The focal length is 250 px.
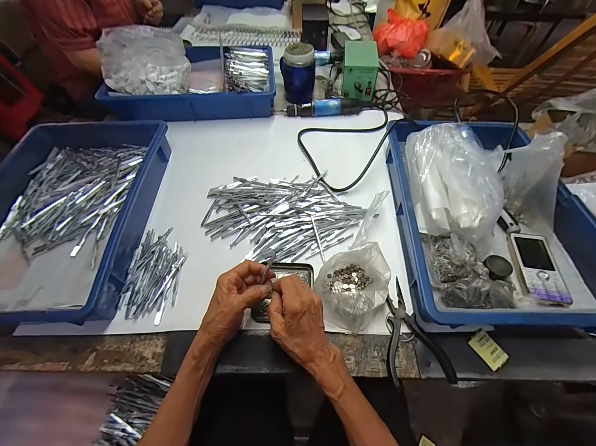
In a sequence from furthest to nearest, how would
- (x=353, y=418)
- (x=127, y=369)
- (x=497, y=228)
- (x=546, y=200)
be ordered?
(x=497, y=228) > (x=546, y=200) > (x=127, y=369) > (x=353, y=418)

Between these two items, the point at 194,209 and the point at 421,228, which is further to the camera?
the point at 194,209

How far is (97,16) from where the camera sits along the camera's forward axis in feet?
2.505

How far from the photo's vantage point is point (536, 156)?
0.390 m

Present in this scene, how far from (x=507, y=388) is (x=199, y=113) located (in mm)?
1352

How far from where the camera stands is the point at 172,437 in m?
0.281

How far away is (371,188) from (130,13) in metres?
1.073

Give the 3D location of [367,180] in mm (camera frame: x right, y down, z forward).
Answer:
(157, -96, 567)

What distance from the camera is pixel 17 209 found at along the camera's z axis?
517 millimetres

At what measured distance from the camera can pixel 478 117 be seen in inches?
56.21

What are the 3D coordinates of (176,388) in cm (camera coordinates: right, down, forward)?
(-14.3, 19.4, 29.5)

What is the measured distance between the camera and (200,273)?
1.433 feet

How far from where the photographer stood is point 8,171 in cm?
50.5

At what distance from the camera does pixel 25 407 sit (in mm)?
451

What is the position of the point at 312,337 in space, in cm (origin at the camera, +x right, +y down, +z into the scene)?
(1.7, 13.6, 29.9)

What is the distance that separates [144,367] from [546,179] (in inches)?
26.74

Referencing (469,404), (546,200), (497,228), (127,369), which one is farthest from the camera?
(469,404)

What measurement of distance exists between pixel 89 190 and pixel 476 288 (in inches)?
28.92

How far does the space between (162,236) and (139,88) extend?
425mm

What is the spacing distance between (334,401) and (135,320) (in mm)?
316

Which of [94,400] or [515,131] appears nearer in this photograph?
[94,400]

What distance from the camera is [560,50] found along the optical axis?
884mm
